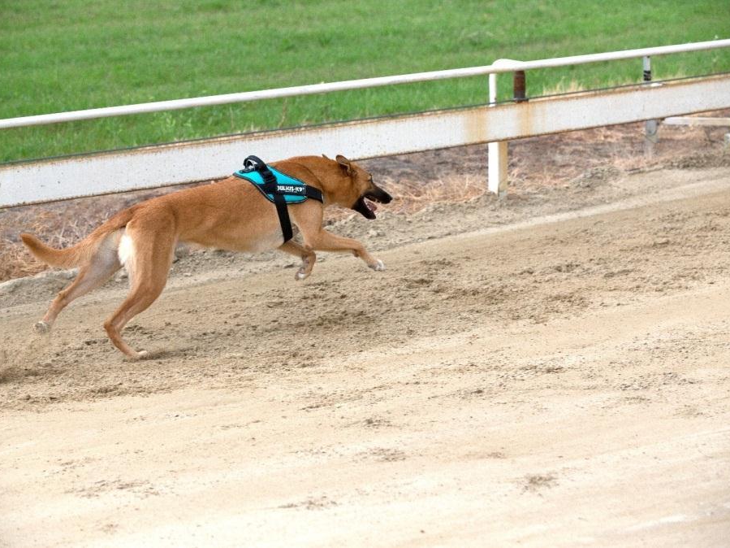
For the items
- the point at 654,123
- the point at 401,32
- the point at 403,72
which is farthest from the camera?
the point at 401,32

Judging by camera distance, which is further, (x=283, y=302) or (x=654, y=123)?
(x=654, y=123)

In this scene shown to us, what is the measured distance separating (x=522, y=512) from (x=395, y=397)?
2.49 m

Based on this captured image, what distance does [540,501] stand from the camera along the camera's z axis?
25.5ft

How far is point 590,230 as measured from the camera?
52.7ft

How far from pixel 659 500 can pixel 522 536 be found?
656 millimetres

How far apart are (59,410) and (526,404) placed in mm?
2273

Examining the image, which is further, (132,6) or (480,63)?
(132,6)

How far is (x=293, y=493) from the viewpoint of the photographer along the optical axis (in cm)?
808

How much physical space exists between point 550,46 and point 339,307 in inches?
830

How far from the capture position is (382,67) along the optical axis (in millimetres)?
30845

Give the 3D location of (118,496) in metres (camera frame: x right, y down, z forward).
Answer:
(-0.91, 0.82, 8.18)

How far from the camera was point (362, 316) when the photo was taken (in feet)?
43.3

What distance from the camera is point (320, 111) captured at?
2303cm

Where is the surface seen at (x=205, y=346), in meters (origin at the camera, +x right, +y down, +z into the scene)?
(-0.90, 0.41, 12.48)

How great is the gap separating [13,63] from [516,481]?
73.7ft

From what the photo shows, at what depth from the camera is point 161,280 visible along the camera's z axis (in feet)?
40.7

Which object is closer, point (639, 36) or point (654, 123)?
point (654, 123)

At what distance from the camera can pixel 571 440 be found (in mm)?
8808

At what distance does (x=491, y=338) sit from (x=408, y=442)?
9.90ft

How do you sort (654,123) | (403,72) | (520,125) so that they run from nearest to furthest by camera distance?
(520,125) < (654,123) < (403,72)

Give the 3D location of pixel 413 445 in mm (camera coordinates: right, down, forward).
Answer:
(193, 682, 8845)

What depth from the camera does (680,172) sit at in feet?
62.3
